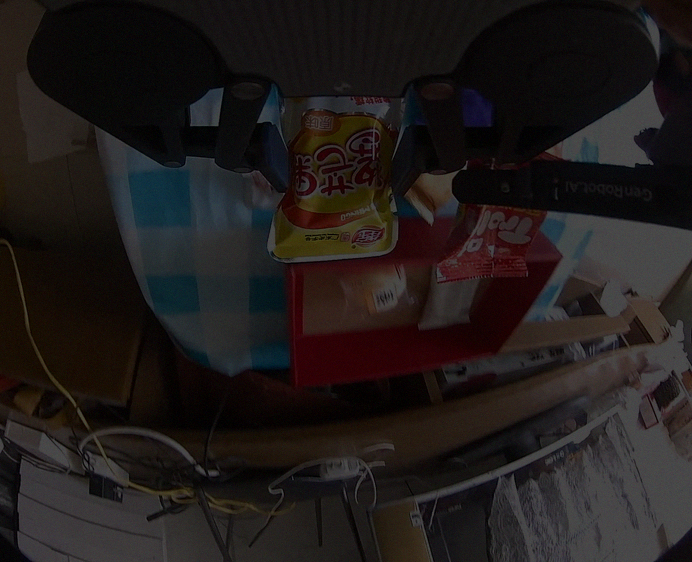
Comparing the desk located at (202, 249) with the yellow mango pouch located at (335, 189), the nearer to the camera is the yellow mango pouch.
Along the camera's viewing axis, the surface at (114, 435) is 27.6 cm out.
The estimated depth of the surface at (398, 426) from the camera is 34.5 cm.
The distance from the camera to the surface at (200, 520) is 47.2 cm.
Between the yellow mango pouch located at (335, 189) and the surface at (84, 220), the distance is 61.5 cm.
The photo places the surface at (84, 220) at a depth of 48.2 cm.
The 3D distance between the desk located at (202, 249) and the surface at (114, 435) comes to 26.8 cm.
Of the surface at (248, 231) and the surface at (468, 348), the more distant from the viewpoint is the surface at (468, 348).
